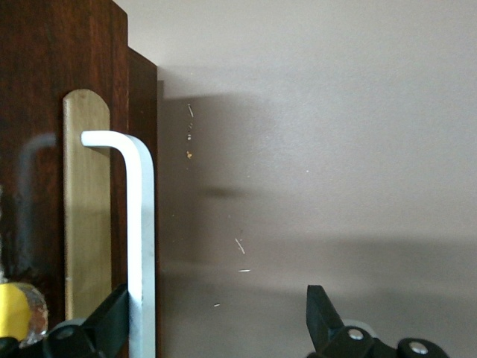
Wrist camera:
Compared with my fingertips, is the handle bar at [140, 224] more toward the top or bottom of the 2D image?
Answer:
top
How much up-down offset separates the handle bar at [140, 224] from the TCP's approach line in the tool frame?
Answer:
0.045 m up
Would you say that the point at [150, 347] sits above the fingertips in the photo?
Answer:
no
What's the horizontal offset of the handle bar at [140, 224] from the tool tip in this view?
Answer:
0.036 m to the left
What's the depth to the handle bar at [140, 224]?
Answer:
0.134 m
